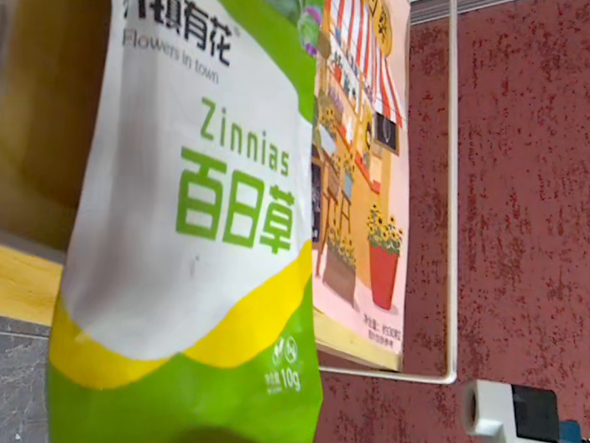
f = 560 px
<question>Could you estimate how far the point at (x=314, y=257) is from the camera in m?</question>
<answer>0.203 m</answer>
<question>Which is the far one, the point at (x=544, y=248) or the point at (x=156, y=352)?</question>
<answer>The point at (x=544, y=248)</answer>
<question>In this picture, how far from the camera is the point at (x=539, y=398) in m?</question>
<answer>0.407 m</answer>
<question>Distance of the point at (x=527, y=346) from the lens in m?</question>
<answer>0.754 m</answer>
